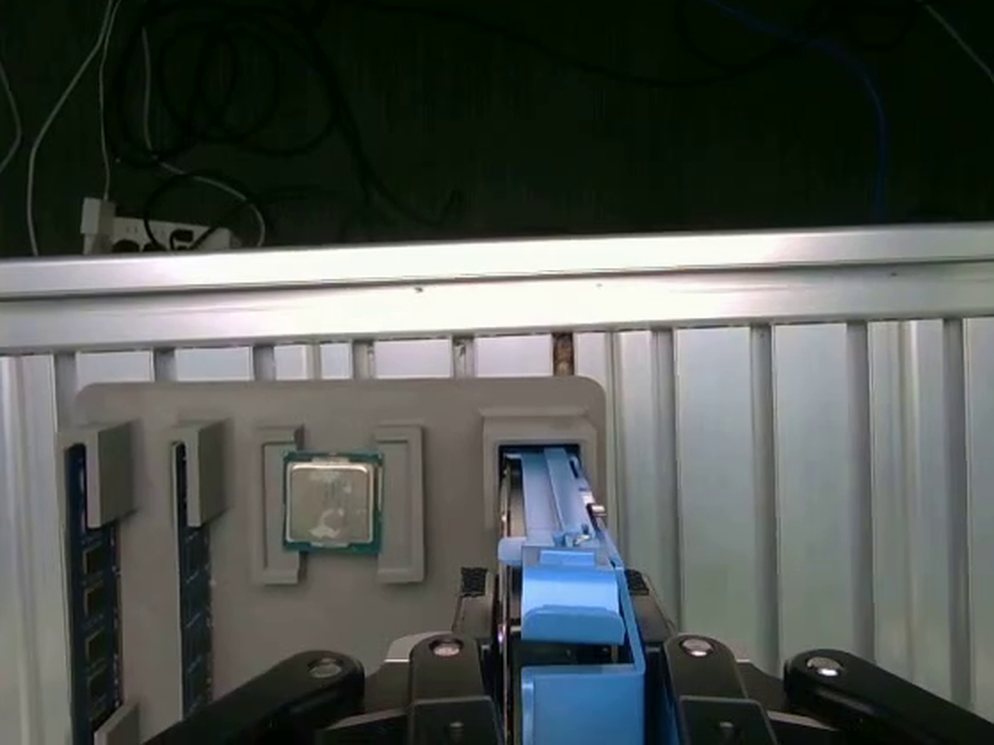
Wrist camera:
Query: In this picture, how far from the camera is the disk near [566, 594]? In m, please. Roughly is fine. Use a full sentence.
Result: The disk near [566, 594] lies at roughly 0.12 metres from the camera.
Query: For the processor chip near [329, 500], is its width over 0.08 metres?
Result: No
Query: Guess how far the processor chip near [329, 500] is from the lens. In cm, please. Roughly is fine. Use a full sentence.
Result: Relative to the camera, the processor chip near [329, 500] sits at a depth of 26 centimetres.
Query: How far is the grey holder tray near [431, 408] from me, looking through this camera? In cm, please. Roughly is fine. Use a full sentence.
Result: The grey holder tray near [431, 408] is at a depth of 27 centimetres.
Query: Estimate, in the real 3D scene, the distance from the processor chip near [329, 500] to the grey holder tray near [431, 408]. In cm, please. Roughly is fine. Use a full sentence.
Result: A straight line from the processor chip near [329, 500] to the grey holder tray near [431, 408] would be 5 centimetres long.
